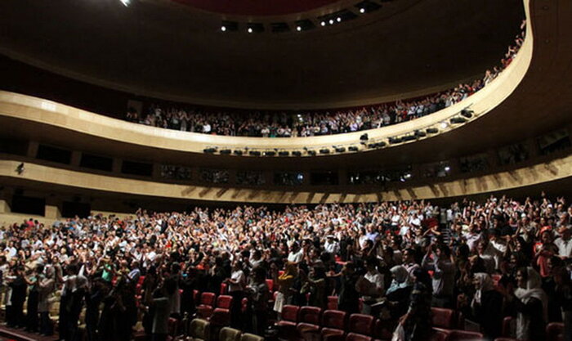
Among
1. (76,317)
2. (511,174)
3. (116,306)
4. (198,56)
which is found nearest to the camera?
(116,306)

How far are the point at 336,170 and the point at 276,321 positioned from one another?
16087 millimetres

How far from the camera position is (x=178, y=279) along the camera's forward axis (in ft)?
21.3

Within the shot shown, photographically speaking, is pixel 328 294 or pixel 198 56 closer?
pixel 328 294

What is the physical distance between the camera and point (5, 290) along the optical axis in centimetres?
947

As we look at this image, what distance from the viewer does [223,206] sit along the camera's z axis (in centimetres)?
2228

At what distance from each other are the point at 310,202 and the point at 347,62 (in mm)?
7193

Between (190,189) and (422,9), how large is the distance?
13428mm

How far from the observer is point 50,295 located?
774 centimetres

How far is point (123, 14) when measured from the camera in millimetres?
16688

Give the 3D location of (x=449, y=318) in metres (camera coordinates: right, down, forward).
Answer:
(1.89, 1.71, 4.88)

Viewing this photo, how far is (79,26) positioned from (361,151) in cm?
1297

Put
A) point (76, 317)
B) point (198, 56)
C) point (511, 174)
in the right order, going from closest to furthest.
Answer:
1. point (76, 317)
2. point (511, 174)
3. point (198, 56)

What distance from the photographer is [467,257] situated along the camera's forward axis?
18.0 feet

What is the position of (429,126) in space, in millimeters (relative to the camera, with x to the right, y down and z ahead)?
(5595, -1722, 16516)

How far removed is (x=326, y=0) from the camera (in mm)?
16125

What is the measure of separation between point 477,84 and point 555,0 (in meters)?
8.99

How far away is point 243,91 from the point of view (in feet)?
78.0

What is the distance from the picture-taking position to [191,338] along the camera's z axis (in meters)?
6.09

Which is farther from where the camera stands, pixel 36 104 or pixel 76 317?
pixel 36 104

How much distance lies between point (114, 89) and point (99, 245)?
38.1 ft

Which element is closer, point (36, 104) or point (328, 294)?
point (328, 294)

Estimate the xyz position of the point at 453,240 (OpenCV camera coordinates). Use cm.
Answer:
(335, 140, 845)
